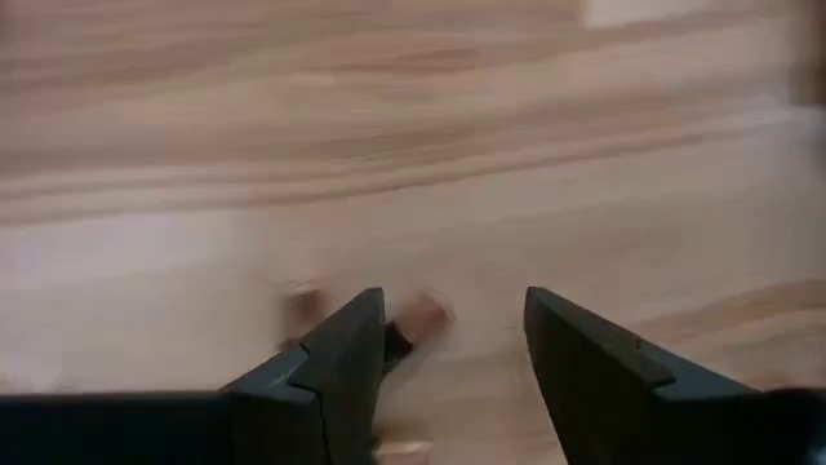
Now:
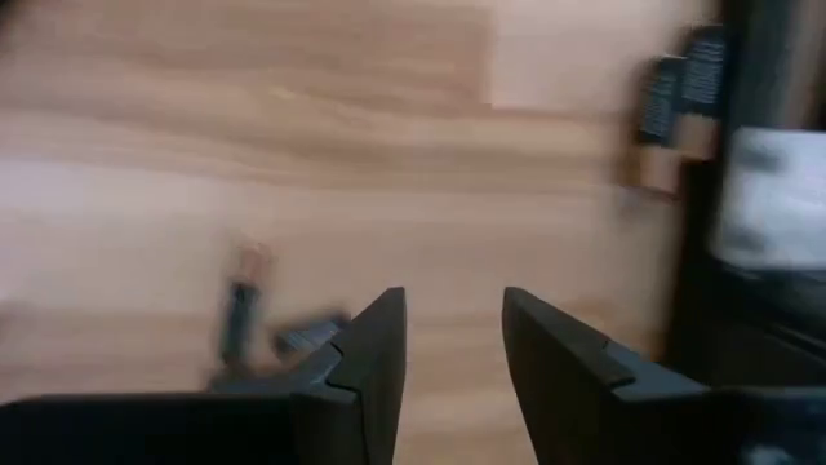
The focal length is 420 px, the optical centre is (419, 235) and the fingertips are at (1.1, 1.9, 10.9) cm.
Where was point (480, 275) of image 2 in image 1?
[630, 271]
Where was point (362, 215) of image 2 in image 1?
[440, 221]
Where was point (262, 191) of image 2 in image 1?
[300, 214]
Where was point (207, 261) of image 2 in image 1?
[250, 313]
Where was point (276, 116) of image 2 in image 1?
[303, 112]
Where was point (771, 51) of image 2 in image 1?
out of view
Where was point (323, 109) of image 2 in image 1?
[365, 86]
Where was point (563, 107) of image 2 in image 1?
[703, 7]
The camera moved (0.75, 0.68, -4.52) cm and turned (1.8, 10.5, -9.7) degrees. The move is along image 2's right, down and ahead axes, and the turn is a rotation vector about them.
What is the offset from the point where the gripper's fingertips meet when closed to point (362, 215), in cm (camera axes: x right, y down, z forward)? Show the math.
Same point in image 1: (440, 221)
Lens distortion: small
Without the rotation = (440, 221) rotated by (-1.8, -10.5, 9.7) degrees = (364, 231)
Parallax in y = 231 − 215 = 16 px
Pixels from centre = 231 − 235 = -4 px
Depth = (focal length × move down − pixels from centre × move ahead) ÷ parallax = (420 × 0.68 − (-4) × (-4.52)) ÷ 16 = (285.6 − 18.08) ÷ 16 = 267.52 ÷ 16 = 16.7 cm
Right of the camera = (x − centre x) × depth ÷ focal length = (362 − 419) × 16.7 ÷ 420 = -2.3 cm
Down from the camera = (y − centre y) × depth ÷ focal length = (215 − 235) × 16.7 ÷ 420 = -0.8 cm
Offset = (right, down, depth) − fingertips = (-2.3, -0.8, 16.7) − (1.1, 1.9, 10.9) = (-3.4, -2.7, 5.8) cm
Would closing now pinch that exact spot? no
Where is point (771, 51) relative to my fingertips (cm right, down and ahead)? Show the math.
Same point in image 1: out of view, so can't triangulate
Depth ≈ 16.5 cm
Right of the camera ≈ 14.0 cm
Down from the camera ≈ -7.3 cm
Offset = (right, down, depth) − fingertips = (14.0, -7.3, 16.5) − (1.1, 1.9, 10.9) = (12.9, -9.2, 5.6) cm
Would closing now pinch that exact spot? no
